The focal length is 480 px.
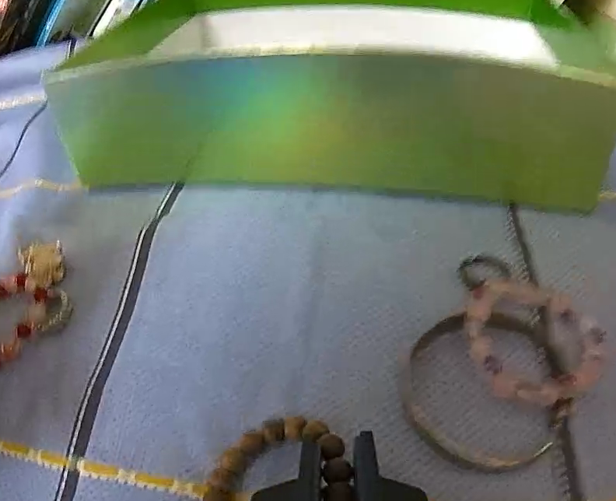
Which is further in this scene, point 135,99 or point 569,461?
point 135,99

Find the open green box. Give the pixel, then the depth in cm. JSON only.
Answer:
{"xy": [333, 139], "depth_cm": 20.9}

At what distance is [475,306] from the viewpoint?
0.164 m

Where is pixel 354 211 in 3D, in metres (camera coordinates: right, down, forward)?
(0.021, -0.018, 0.218)

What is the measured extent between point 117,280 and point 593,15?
41.8cm

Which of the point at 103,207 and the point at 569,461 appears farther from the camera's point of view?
the point at 103,207

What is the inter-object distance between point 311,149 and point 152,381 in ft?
0.396

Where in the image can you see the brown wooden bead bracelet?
(263,443)

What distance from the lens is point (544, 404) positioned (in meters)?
0.139

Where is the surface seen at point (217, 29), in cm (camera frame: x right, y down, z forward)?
(-7.8, -19.1, 37.5)

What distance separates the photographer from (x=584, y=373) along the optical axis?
146 mm

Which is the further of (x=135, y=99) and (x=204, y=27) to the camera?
(x=204, y=27)

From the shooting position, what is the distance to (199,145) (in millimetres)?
224

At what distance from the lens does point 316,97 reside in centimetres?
19.5

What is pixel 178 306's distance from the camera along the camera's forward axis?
187 mm

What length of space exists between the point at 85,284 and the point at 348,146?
13.3cm

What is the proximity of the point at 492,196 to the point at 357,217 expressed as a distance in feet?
0.214

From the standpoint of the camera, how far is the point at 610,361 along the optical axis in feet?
0.488

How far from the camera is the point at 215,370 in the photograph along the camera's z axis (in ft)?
0.537

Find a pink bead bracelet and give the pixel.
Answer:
(535, 341)

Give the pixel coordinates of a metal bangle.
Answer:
[462,453]
